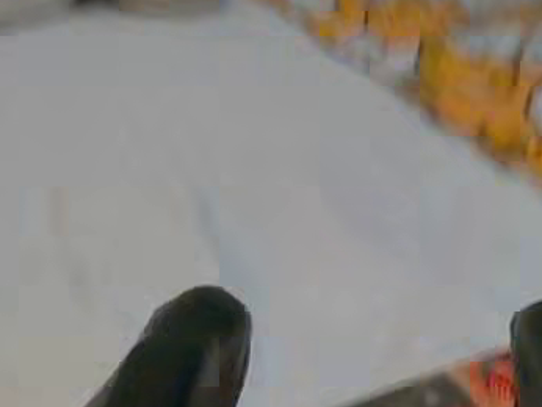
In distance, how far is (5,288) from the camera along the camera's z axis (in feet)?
1.370

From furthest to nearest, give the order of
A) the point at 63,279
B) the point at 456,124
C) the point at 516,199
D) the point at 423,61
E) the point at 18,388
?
1. the point at 423,61
2. the point at 456,124
3. the point at 516,199
4. the point at 63,279
5. the point at 18,388

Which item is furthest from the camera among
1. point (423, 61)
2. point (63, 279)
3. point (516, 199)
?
point (423, 61)

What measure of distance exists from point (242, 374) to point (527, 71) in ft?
2.531

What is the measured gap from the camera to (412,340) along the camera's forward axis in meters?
0.372

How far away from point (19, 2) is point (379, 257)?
72.5 centimetres

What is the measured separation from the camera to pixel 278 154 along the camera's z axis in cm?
59.7

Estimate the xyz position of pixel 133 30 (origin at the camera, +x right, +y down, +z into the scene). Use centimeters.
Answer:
(-19.4, -24.4, 95.0)

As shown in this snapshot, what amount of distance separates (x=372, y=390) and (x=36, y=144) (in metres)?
0.415

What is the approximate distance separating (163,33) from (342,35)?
0.825 ft

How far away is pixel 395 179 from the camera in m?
0.557

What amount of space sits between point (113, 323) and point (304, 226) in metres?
0.167

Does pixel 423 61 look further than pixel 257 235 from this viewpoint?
Yes

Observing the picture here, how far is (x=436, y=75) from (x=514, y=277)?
1.293 feet

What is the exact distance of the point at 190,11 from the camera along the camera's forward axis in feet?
3.349

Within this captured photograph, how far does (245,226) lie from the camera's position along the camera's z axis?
0.489 meters

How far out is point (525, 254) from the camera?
452 mm

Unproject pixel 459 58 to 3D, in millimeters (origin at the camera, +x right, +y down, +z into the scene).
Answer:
(243, -186, 821)

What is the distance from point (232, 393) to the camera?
0.095 m

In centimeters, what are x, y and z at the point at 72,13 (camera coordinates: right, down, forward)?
(-29.6, -28.3, 101.1)

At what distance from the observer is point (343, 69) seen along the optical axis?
811 millimetres

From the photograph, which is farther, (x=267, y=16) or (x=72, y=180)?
(x=267, y=16)

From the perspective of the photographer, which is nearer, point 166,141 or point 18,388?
point 18,388
